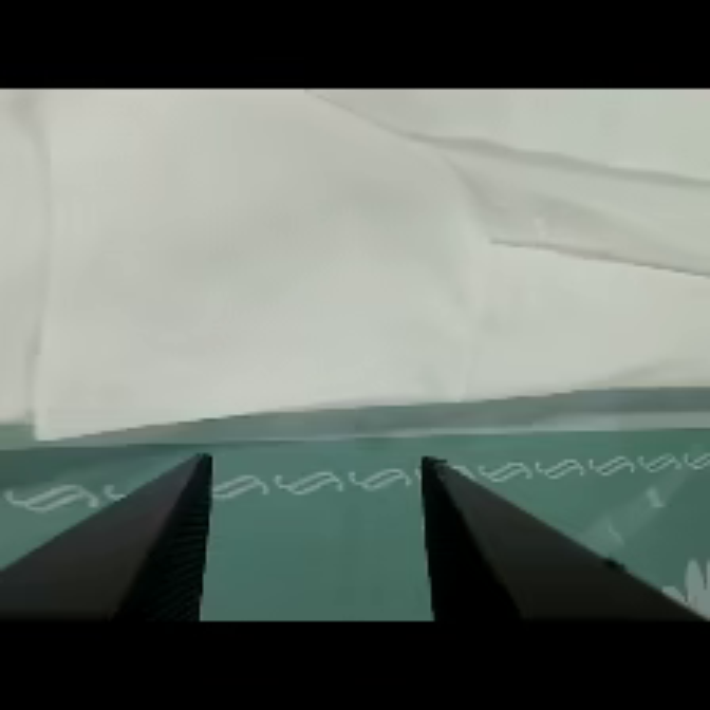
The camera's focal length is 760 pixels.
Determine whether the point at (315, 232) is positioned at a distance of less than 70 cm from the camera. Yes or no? yes
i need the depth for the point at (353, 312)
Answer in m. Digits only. 0.33
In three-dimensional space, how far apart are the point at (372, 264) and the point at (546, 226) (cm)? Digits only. 10
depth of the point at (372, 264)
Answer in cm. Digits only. 33
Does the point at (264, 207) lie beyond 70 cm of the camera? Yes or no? no
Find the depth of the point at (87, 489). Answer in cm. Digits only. 29
